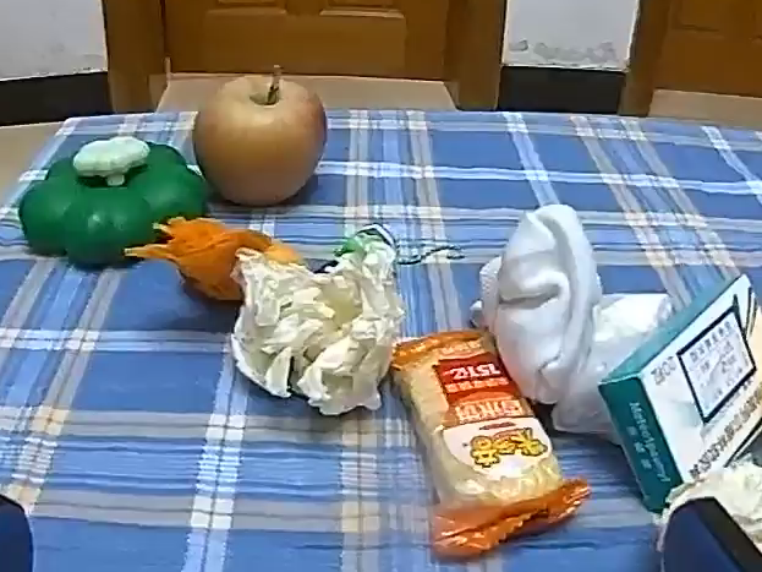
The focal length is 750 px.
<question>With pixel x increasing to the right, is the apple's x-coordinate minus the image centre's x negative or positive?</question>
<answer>negative</answer>
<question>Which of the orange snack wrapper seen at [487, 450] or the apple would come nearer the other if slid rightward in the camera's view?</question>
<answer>the apple</answer>
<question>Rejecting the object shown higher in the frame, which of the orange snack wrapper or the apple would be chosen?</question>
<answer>the orange snack wrapper</answer>
